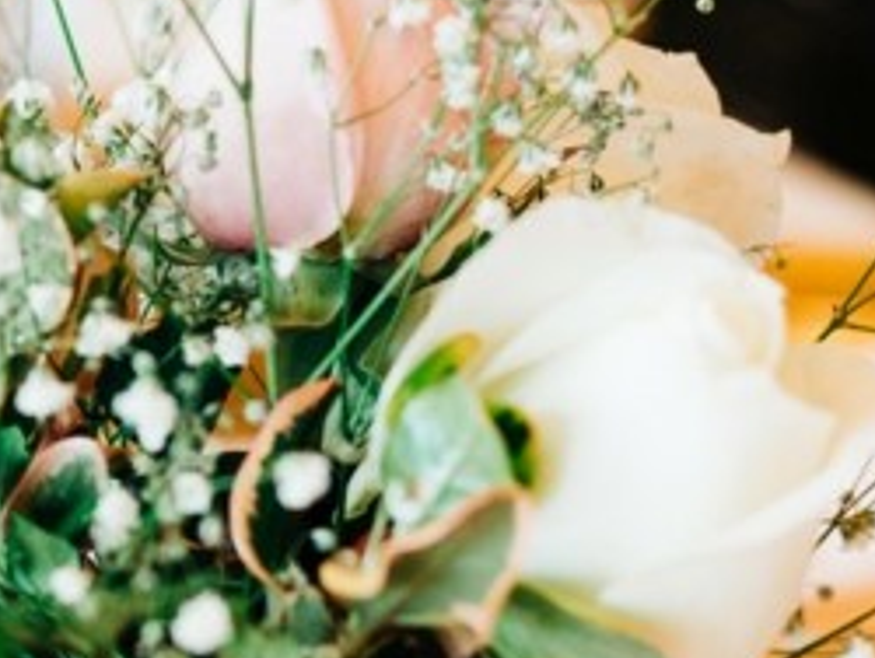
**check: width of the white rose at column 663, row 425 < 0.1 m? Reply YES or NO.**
YES.

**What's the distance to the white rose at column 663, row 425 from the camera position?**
0.859 m.

